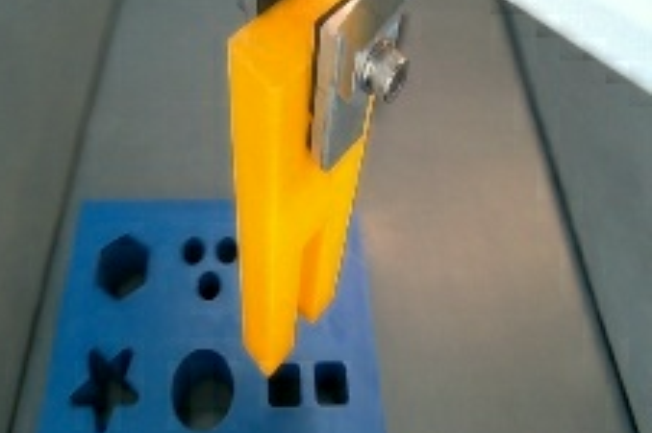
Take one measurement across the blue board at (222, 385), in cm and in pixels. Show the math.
Real size: about 22.6 cm
Edges: (49, 383), (378, 387)
Size in the image = sqrt((378 - 49)^2 + (387 - 383)^2) = 329 px
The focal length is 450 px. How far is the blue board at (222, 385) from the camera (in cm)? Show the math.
Distance from the camera = focal length * real size / size in the image = 450 * 22.6 / 329 = 30.9 cm
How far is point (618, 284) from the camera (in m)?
0.389
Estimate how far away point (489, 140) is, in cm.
48.2
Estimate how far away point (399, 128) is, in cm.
48.5
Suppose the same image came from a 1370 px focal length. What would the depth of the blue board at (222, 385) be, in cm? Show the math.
Distance from the camera = focal length * real size / size in the image = 1370 * 22.6 / 329 = 94.1 cm
